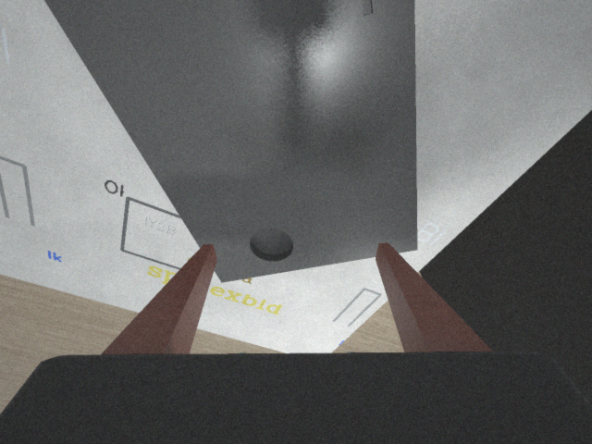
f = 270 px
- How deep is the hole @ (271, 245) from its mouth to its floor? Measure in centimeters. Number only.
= 1
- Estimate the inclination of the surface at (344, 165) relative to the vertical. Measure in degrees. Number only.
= 90
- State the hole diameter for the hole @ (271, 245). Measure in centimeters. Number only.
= 4
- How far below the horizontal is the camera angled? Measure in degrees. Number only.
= 54
